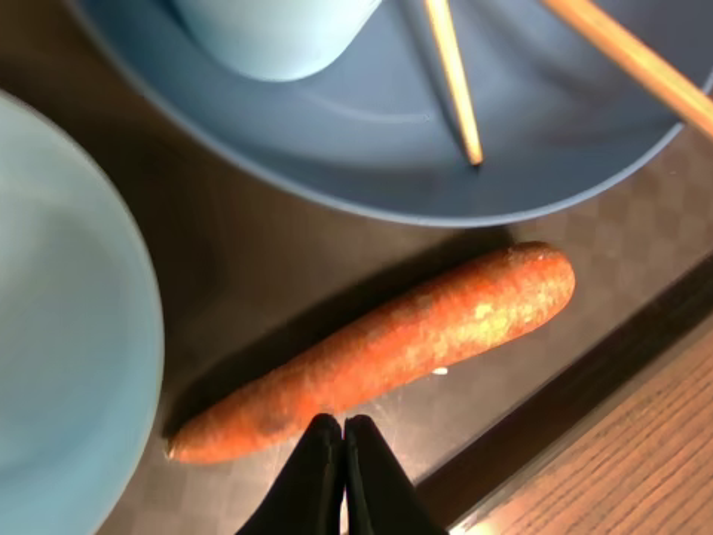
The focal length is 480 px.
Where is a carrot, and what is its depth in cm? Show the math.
Position in the image: (477, 306)
Opposite edges: (170, 441), (570, 266)
Size in pixels = √((570 - 170)² + (441 - 266)²) = 437 px
True size ≈ 13.3 cm
Depth = focal length × true size / size in pixels = 480 × 13.3 / 437 = 14.6 cm
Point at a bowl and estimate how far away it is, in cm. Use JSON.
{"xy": [12, 312], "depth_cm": 13.9}
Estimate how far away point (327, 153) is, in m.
0.16
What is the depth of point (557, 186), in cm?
13.1
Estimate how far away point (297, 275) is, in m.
0.16
